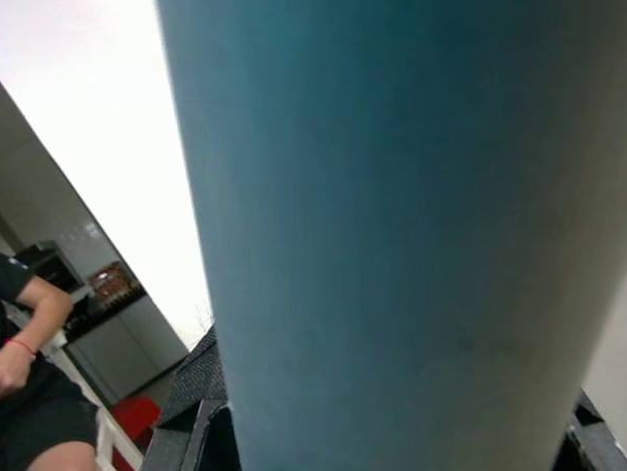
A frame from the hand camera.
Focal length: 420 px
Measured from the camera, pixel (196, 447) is 2.5 inches away.
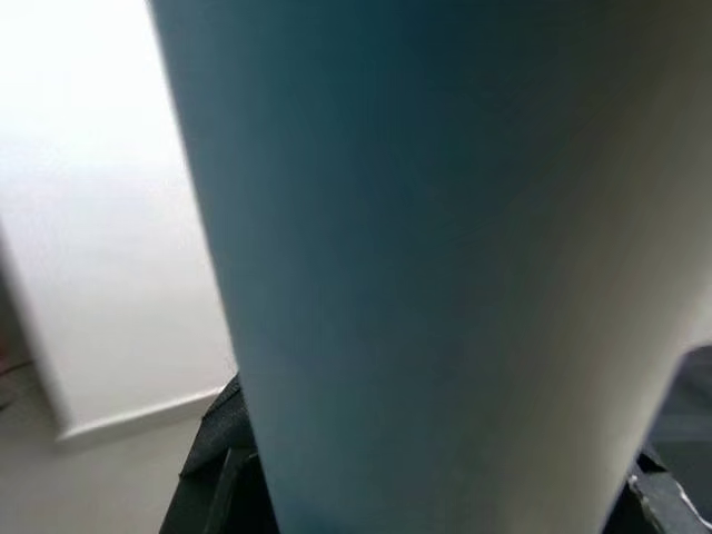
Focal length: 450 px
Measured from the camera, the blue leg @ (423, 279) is 1.8 inches away.
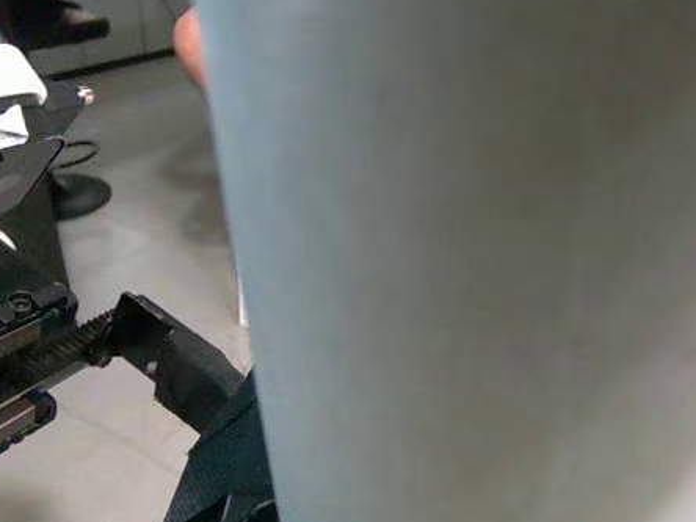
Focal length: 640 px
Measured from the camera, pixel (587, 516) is 2.1 inches away.
